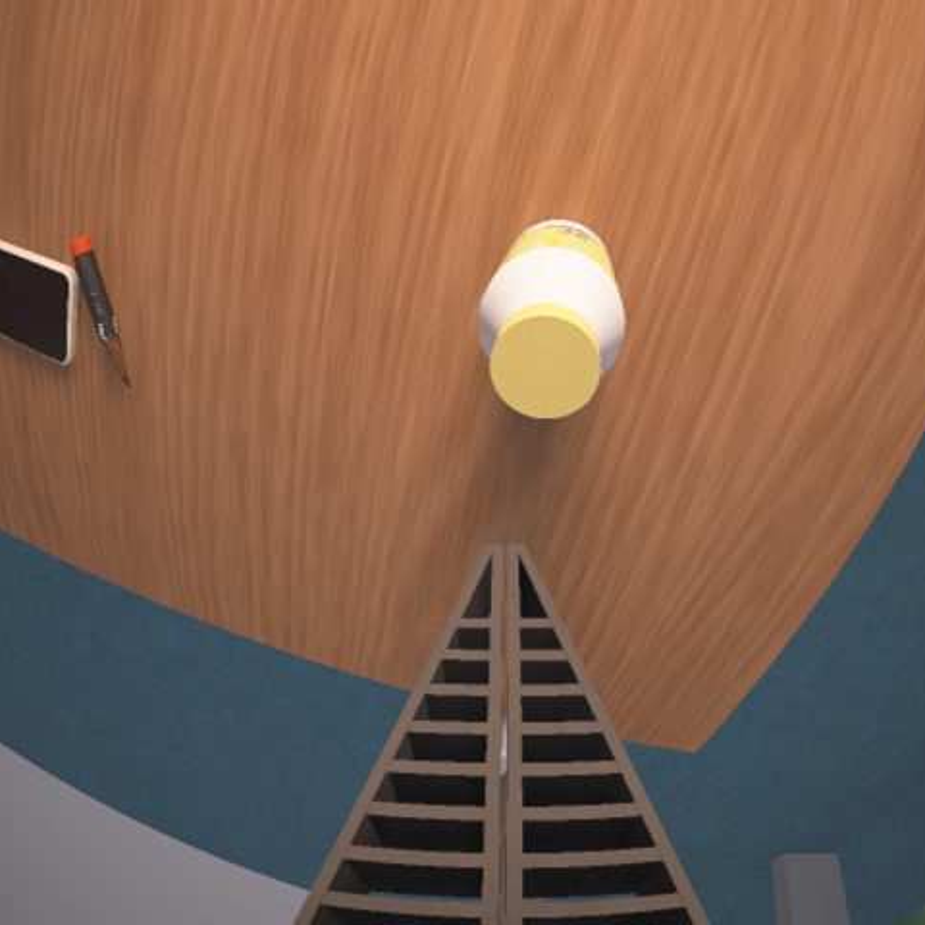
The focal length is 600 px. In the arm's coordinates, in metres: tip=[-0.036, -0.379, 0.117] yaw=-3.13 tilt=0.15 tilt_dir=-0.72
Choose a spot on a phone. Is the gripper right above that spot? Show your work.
Phone: at (14, 293)
Where the gripper would land: (536, 391)
Error right in the picture ≈ -0.347 m
Error up in the picture ≈ 0.029 m
Picture right, in the arm's axes = (cos(yaw), sin(yaw)) = (cos(-3.13), sin(-3.13)) = (-1.000, -0.012)
Picture up, in the arm's axes = (-sin(yaw), cos(yaw)) = (0.012, -1.000)
Move = error right * picture right + error up * picture up = -0.347 * (-1.000, -0.012) + 0.029 * (0.012, -1.000) = (0.347, -0.025) m
Goal = tip + move = (-0.036, -0.379) + (0.347, -0.025) = (0.311, -0.404) m
Distance to move = sqrt(0.347^2 + (-0.025)^2) = 0.348 m
Lined up (within 0.02 m)? 0.348 >= 0.02, so no
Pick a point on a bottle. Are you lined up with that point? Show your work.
Bottle: at (548, 334)
Where the gripper would land: (536, 391)
Error right in the picture ≈ 0.004 m
Error up in the picture ≈ 0.033 m
Picture right, in the arm's axes = (cos(yaw), sin(yaw)) = (cos(-3.13), sin(-3.13)) = (-1.000, -0.012)
Picture up, in the arm's axes = (-sin(yaw), cos(yaw)) = (0.012, -1.000)
Move = error right * picture right + error up * picture up = 0.004 * (-1.000, -0.012) + 0.033 * (0.012, -1.000) = (-0.004, -0.033) m
Goal = tip + move = (-0.036, -0.379) + (-0.004, -0.033) = (-0.040, -0.412) m
Distance to move = sqrt((-0.004)^2 + (-0.033)^2) = 0.033 m
Lined up (within 0.02 m)? 0.033 >= 0.02, so no
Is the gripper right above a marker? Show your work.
Marker: at (99, 301)
Where the gripper would land: (536, 391)
Error right in the picture ≈ -0.260 m
Error up in the picture ≈ 0.017 m
Picture right, in the arm's axes = (cos(yaw), sin(yaw)) = (cos(-3.13), sin(-3.13)) = (-1.000, -0.012)
Picture up, in the arm's axes = (-sin(yaw), cos(yaw)) = (0.012, -1.000)
Move = error right * picture right + error up * picture up = -0.260 * (-1.000, -0.012) + 0.017 * (0.012, -1.000) = (0.260, -0.014) m
Goal = tip + move = (-0.036, -0.379) + (0.260, -0.014) = (0.224, -0.393) m
Distance to move = sqrt(0.260^2 + (-0.014)^2) = 0.260 m
Lined up (within 0.02 m)? 0.260 >= 0.02, so no
